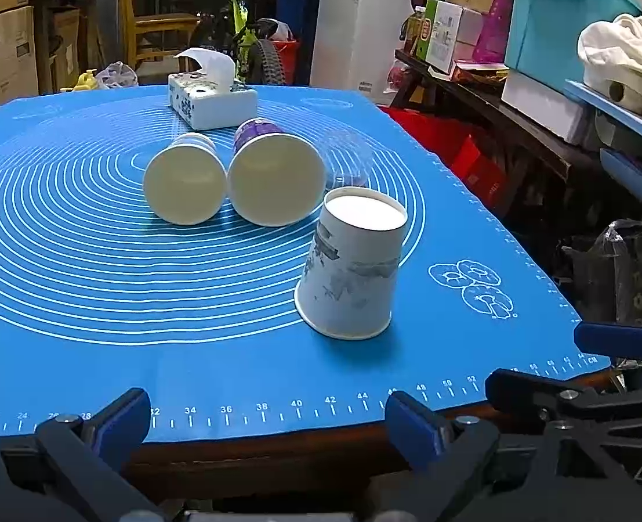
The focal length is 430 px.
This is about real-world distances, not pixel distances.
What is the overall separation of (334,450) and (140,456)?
102 millimetres

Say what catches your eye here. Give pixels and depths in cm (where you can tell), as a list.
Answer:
- teal bin (566,22): 68.4 cm
- clear plastic cup (347,159)
- tissue box (213,99): 51.2 cm
- blue mat (37,332): 23.3 cm
- white cabinet (362,18): 148.5 cm
- bicycle (246,29): 121.9 cm

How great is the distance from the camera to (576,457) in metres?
0.08

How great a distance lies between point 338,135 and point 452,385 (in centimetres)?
41.1

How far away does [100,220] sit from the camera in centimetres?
34.3

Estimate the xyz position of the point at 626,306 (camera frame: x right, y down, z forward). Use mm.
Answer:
(495, 60, 567)

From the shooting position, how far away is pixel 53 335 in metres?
0.23

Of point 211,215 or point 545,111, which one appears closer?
point 211,215

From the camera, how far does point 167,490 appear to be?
7.64 inches

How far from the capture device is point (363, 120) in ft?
2.14

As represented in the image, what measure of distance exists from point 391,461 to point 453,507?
185mm

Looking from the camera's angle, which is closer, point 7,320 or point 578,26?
point 7,320

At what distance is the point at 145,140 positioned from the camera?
1.618 feet

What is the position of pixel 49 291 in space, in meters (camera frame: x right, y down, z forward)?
(-0.192, 0.019, 0.264)

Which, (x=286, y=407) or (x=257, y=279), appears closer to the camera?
(x=286, y=407)

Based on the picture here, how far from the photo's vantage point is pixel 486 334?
11.85 inches

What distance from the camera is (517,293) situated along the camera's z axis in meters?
0.35

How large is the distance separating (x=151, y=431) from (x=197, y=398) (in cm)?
3.2
